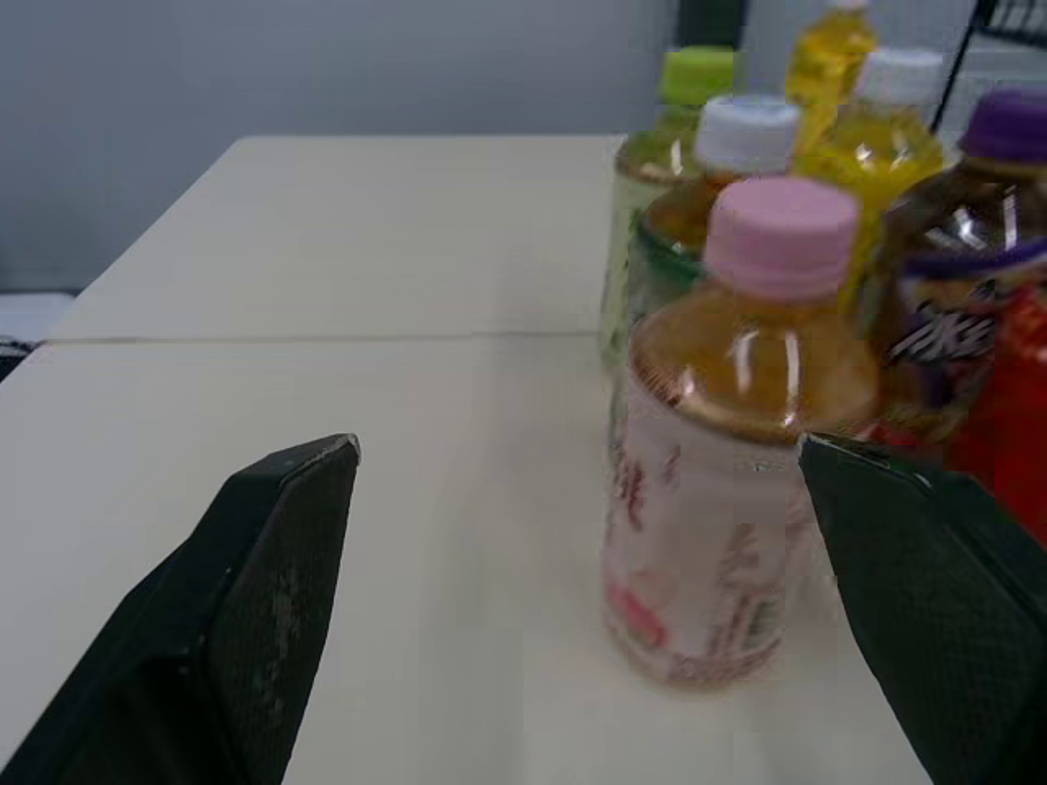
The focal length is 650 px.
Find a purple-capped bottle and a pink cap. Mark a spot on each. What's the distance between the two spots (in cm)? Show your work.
Purple-capped bottle: pixel (966, 237), depth ≈ 21.4 cm
Pink cap: pixel (779, 241), depth ≈ 13.5 cm
Difference across the image ≈ 9.7 cm
Depth difference = 21.4 - 13.5 = 7.9 cm
Distance = √(difference across the image² + depth difference²) = √(9.7² + 7.9²) = 12.5 cm
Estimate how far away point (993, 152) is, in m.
0.207
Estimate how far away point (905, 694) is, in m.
0.075
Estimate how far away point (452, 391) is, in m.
0.330
